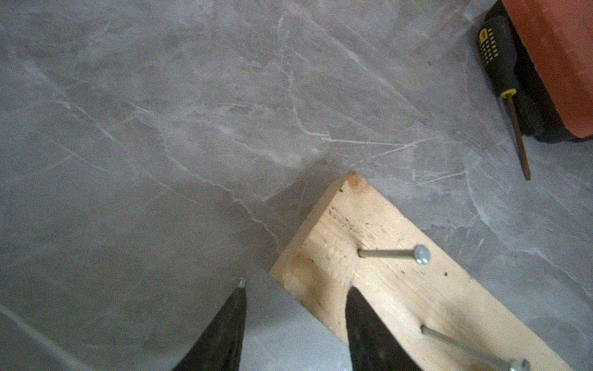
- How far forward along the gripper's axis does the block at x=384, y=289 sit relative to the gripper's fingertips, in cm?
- 1.8 centimetres
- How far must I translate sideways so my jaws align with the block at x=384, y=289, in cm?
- Right: 5.1 centimetres
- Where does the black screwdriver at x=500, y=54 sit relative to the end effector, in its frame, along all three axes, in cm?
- Right: 24.7 centimetres / up: 10.4 centimetres / forward: 22.5 centimetres
